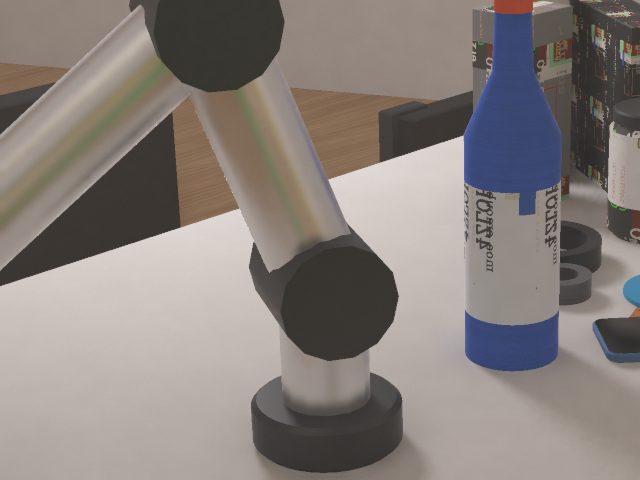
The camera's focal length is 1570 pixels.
Q1. Say which is more distant from the camera: the spot at (263, 119) or the spot at (270, 377).
A1. The spot at (270, 377).

Q2. How far is the bottle at (512, 207) from where the picture was taken? Measure in centimetres. No need to be exact. Write numbers in words.
A2. One hundred twenty-one centimetres.

Q3. Distance of the spot at (611, 10) from the lens? Measure in centimetres. No need to be exact. Write numbers in words.
A3. One hundred sixty-three centimetres.

